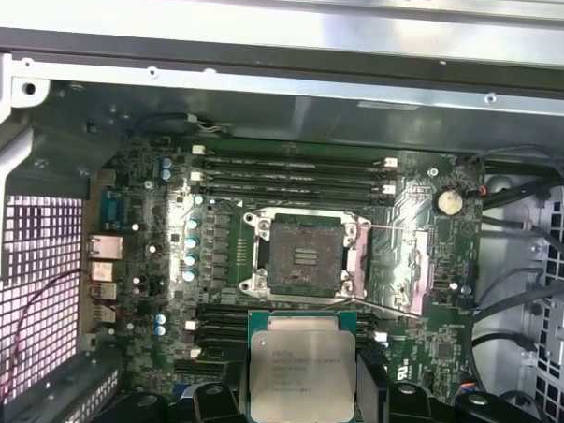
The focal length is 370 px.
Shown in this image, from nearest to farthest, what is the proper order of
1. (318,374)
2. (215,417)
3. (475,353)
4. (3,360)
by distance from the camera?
(215,417)
(318,374)
(3,360)
(475,353)

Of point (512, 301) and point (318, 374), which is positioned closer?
point (318, 374)

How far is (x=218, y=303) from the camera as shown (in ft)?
0.988

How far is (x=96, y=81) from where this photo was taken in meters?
0.150

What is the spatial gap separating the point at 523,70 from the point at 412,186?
6.18 inches

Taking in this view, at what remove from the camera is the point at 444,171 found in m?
0.305

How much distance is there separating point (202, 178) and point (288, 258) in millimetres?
93

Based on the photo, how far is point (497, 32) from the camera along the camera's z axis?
1.054 feet

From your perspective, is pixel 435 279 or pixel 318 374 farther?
pixel 435 279

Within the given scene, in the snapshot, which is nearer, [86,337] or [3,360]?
[3,360]

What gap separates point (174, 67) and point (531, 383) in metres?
0.375

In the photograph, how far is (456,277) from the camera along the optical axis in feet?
1.004

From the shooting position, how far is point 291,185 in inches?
11.82

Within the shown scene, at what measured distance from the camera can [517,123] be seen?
209 mm

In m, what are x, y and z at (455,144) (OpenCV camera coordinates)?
(0.130, -0.050, 0.278)

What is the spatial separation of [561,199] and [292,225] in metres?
0.223

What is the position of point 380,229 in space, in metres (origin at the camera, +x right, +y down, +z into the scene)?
(0.080, 0.015, 0.304)

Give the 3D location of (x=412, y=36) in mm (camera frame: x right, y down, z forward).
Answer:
(114, -152, 324)

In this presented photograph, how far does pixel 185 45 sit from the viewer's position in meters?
0.149

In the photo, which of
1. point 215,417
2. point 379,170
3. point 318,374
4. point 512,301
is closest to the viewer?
point 215,417

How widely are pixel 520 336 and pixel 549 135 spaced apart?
183 millimetres

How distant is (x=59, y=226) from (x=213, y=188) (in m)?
0.112

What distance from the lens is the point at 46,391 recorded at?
0.223 m
